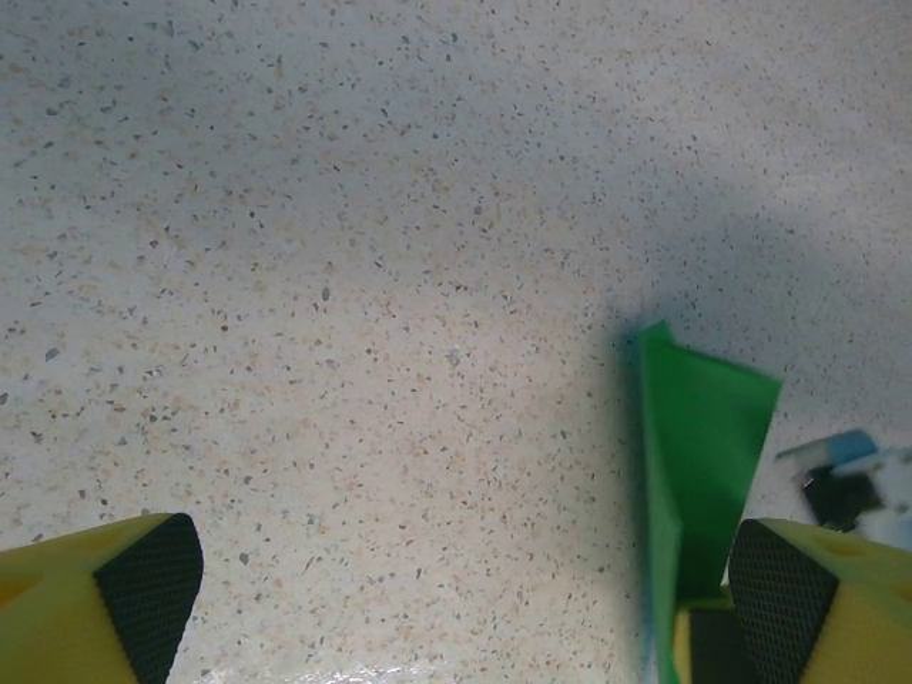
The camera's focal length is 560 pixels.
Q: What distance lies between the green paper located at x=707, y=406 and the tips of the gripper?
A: 8.9 inches.
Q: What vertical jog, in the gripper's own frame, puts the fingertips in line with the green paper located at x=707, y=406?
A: 3.3 inches down.
